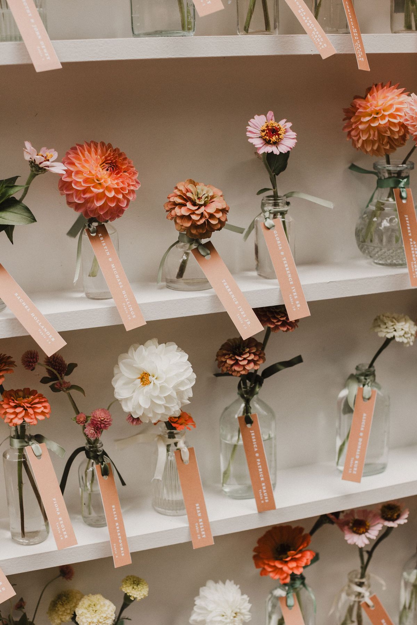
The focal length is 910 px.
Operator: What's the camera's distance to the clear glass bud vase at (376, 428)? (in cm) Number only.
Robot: 114.6
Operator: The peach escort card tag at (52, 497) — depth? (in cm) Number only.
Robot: 96.8
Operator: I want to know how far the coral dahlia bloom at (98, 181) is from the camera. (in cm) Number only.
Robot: 92.9
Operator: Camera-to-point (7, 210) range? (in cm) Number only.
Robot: 93.7
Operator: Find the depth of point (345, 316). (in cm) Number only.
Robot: 116.8
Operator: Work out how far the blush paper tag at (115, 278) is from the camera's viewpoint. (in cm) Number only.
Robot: 95.6
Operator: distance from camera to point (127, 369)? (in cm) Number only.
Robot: 98.7
